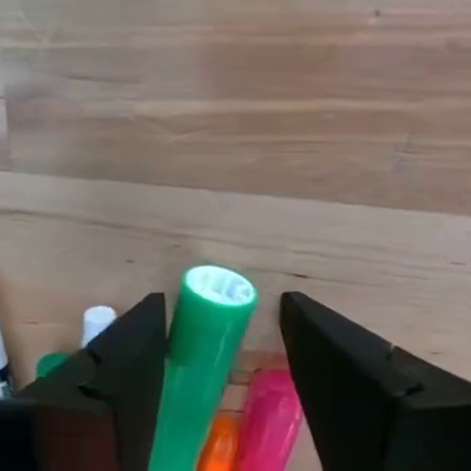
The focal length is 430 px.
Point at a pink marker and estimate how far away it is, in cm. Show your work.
Location: (274, 412)
Opposite edges: (244, 417), (298, 426)
Span in the image = √((298 − 244)² + (426 − 417)²) = 55 px
Physical span ≈ 1.5 cm
Distance from the camera = focal length × physical span / span in the image = 430 × 1.5 / 55 = 11.7 cm
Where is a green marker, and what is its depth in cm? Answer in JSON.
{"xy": [217, 296], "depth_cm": 9.5}
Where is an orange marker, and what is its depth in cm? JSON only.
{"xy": [212, 453], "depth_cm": 12.1}
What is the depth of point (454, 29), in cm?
8.2
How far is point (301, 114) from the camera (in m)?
0.092
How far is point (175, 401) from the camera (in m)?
0.101
